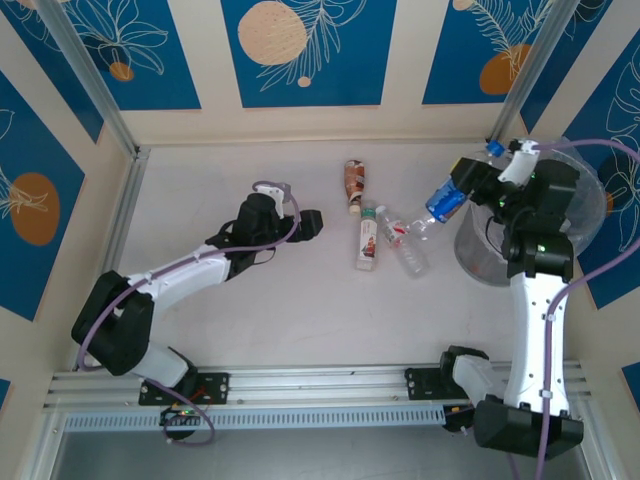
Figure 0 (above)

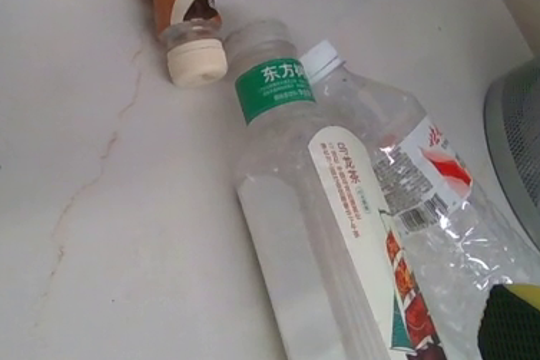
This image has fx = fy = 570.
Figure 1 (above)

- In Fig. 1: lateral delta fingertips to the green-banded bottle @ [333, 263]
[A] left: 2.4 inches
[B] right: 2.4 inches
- B
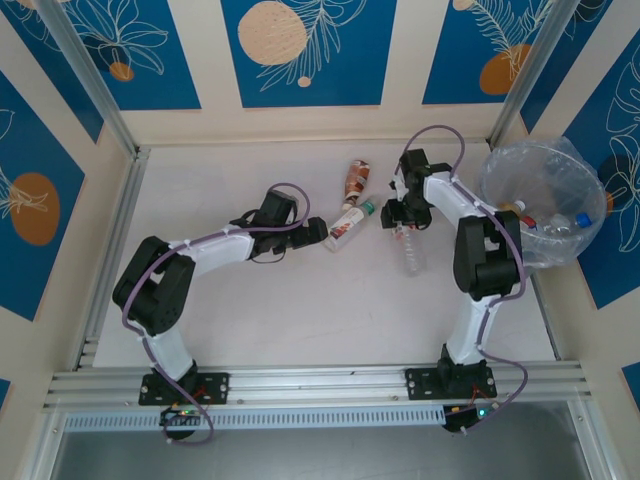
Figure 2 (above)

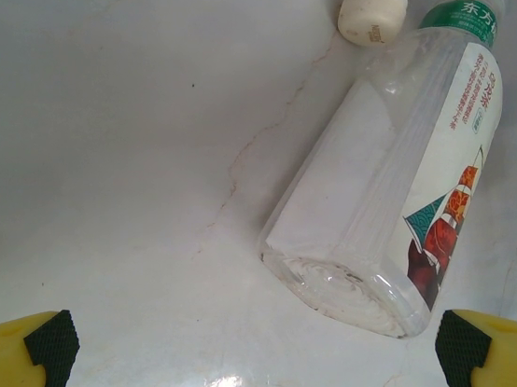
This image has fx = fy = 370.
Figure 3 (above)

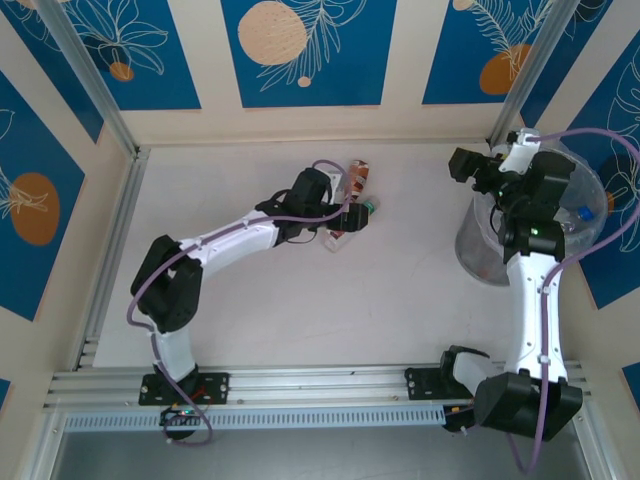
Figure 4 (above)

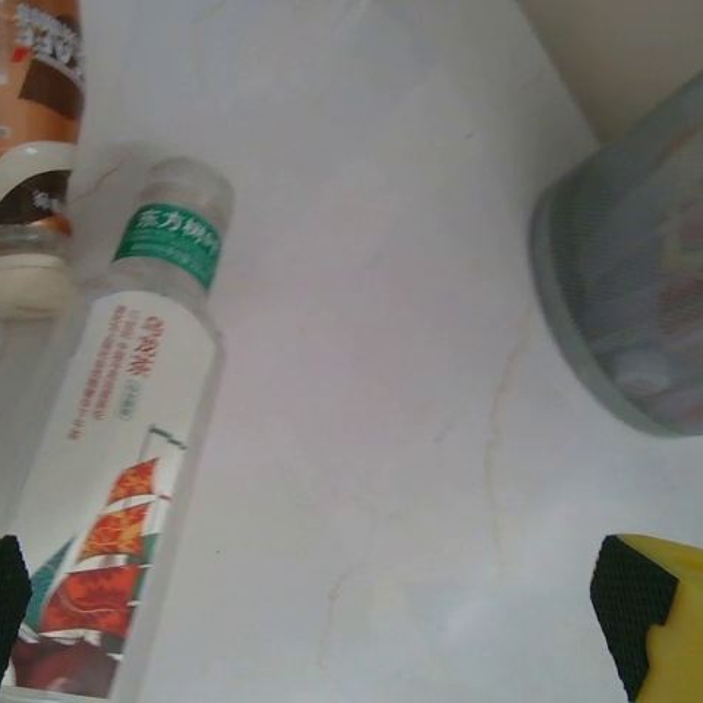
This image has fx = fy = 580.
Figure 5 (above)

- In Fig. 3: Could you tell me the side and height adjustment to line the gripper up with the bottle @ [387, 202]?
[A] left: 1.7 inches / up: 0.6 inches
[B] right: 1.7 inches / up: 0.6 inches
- B
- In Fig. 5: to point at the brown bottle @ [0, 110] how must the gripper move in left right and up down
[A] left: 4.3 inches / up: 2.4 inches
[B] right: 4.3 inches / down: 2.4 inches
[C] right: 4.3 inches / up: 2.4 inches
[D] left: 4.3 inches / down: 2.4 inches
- A
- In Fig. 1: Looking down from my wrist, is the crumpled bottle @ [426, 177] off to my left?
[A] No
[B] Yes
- A
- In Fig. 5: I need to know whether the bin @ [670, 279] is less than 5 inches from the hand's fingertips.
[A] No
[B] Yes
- A
